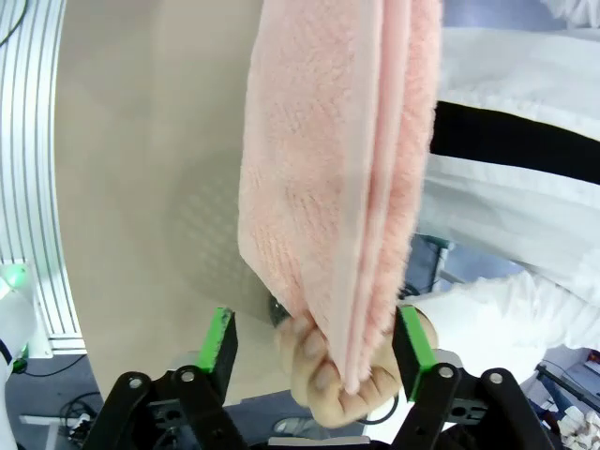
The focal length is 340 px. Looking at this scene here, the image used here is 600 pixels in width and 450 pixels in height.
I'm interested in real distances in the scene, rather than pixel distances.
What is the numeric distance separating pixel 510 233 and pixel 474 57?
0.283m

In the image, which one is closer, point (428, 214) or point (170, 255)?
point (170, 255)

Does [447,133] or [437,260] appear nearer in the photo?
[447,133]

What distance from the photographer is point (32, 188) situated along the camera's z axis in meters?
0.515

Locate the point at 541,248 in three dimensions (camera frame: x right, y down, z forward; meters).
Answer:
(0.349, 0.027, 0.408)

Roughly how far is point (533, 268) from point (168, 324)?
0.622m

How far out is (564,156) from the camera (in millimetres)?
330

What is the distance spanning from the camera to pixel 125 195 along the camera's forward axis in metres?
0.479

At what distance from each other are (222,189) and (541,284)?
0.523 m

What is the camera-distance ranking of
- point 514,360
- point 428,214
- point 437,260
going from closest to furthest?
point 428,214 → point 514,360 → point 437,260

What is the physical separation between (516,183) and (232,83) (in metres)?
0.443

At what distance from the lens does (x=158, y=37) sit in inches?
16.77

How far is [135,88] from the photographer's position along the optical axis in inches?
17.24

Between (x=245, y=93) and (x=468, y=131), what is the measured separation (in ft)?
1.147

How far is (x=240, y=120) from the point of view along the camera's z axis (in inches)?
20.18

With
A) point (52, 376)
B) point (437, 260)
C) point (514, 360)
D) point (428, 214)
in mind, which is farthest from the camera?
point (437, 260)

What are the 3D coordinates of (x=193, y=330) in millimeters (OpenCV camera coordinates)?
(-199, 184, 588)

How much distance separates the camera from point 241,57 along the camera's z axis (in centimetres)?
48.2

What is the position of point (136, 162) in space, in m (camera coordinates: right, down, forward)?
(-0.252, -0.104, 0.472)

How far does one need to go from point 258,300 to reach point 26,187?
1.706 feet

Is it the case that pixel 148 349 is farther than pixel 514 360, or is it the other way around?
pixel 514 360

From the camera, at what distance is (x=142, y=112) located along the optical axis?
45.4cm

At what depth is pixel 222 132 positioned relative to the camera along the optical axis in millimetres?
509
